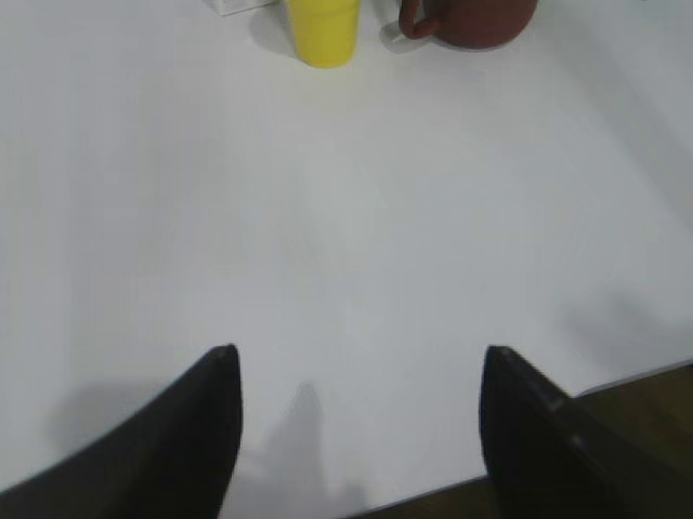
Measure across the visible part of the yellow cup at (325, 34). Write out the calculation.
True span ≈ 4.6 cm
Endpoints: (293, 34), (355, 34)
Apparent span = 355 − 293 = 62 px
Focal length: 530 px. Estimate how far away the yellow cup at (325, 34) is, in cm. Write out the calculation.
Depth = focal length × true span ÷ apparent span = 530 × 4.6 ÷ 62 = 39.3 cm
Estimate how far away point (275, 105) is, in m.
0.393
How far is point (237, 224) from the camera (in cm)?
33.4
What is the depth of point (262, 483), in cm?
25.3
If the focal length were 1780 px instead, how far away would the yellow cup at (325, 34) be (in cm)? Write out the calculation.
Depth = focal length × true span ÷ apparent span = 1780 × 4.6 ÷ 62 = 132.1 cm
